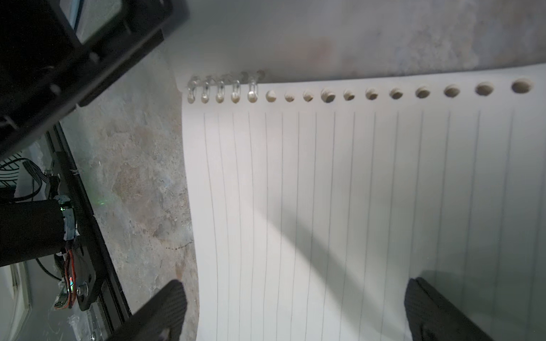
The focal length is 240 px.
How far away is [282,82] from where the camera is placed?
127 mm

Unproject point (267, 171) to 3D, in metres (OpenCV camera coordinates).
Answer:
(-0.002, 0.000, 0.136)

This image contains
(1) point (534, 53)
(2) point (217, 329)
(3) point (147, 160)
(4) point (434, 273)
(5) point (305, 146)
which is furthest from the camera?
(3) point (147, 160)

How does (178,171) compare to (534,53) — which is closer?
(534,53)

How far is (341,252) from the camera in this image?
0.116 m

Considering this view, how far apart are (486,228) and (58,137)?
0.490m

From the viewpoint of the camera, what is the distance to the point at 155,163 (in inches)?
8.45

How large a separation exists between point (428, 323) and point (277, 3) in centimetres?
15.1

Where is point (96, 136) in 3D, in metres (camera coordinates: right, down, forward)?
(-0.205, -0.038, 0.295)

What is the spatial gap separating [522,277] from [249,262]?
0.401ft

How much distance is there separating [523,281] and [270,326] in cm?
11.7

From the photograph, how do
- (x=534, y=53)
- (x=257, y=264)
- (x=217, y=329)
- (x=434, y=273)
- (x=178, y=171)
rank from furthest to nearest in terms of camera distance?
(x=178, y=171)
(x=217, y=329)
(x=257, y=264)
(x=434, y=273)
(x=534, y=53)

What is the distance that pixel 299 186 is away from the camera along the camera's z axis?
0.126m

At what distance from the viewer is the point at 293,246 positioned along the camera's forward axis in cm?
13.1

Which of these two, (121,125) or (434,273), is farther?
(121,125)

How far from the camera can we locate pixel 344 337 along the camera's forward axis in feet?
0.385

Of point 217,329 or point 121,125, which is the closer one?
point 217,329

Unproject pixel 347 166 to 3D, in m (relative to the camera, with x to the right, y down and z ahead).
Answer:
(0.035, -0.002, 0.111)

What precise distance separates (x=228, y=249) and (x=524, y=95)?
15.6 centimetres

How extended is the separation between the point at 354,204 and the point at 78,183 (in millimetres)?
359

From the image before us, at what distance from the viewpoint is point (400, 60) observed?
0.308ft

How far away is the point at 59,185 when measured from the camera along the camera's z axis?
33.6cm

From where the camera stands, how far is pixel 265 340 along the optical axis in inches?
5.73
